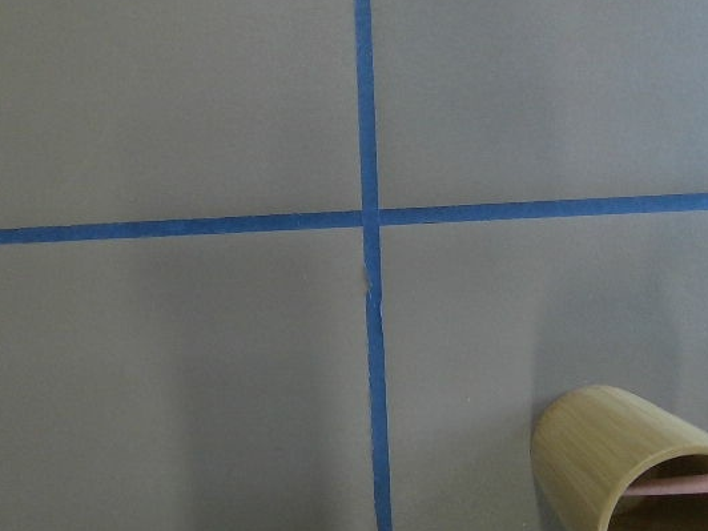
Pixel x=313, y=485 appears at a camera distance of 380 millimeters.
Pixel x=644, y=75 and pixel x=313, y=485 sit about 321 millimeters from each other.
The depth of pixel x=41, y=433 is 392 millimeters.
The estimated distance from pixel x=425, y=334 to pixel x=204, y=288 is 139 millimeters.
